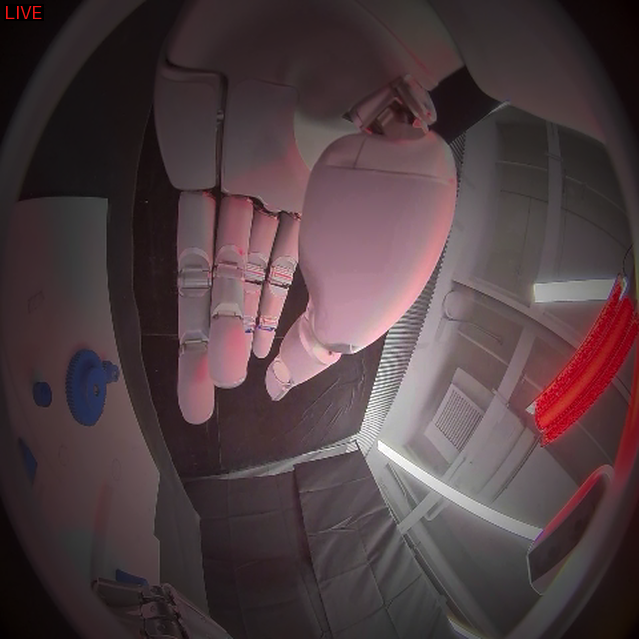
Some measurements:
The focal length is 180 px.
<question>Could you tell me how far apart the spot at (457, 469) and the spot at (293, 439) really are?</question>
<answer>The distance from the spot at (457, 469) to the spot at (293, 439) is 135.5 centimeters.</answer>
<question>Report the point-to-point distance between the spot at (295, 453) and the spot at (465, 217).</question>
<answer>Straight-line distance, the spot at (295, 453) to the spot at (465, 217): 188.1 centimeters.</answer>
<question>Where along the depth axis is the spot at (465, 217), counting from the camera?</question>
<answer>The spot at (465, 217) sits 105.2 centimeters from the camera.</answer>
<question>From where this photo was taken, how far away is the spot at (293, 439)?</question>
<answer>The range from the camera to the spot at (293, 439) is 102.8 centimeters.</answer>
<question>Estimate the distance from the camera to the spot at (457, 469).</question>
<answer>The z-distance from the camera to the spot at (457, 469) is 102.3 centimeters.</answer>
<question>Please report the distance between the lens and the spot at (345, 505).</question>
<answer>The distance between the lens and the spot at (345, 505) is 88.4 centimeters.</answer>
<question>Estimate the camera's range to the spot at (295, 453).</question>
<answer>The distance from the camera to the spot at (295, 453) is 108.5 centimeters.</answer>
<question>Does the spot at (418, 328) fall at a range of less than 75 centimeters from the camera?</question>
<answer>no</answer>
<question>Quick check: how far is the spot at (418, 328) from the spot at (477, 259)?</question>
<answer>Between the spot at (418, 328) and the spot at (477, 259), the distance is 70.9 centimeters.</answer>
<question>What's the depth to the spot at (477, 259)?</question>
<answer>Seen from the camera, the spot at (477, 259) lies at a depth of 111.0 centimeters.</answer>
